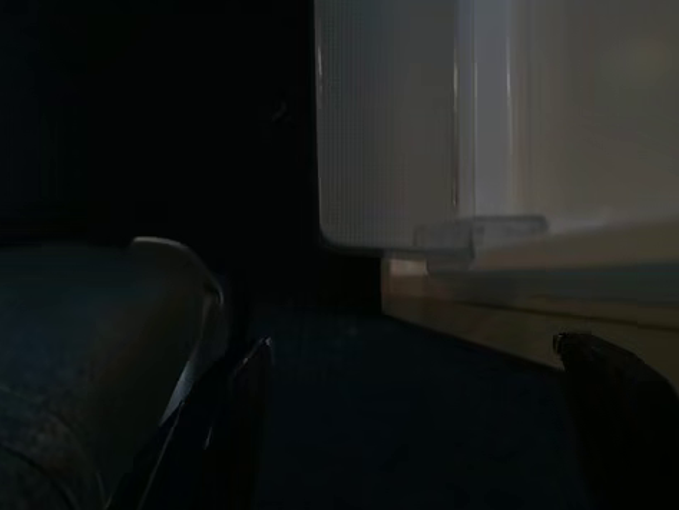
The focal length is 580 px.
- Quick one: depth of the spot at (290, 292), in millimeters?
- 641 millimeters
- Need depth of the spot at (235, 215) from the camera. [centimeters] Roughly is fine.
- 63 centimeters
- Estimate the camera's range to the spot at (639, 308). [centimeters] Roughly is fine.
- 14 centimeters
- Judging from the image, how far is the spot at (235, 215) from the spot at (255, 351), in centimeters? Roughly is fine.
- 54 centimeters
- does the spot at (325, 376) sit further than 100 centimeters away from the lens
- no
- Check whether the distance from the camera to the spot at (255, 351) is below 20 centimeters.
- yes
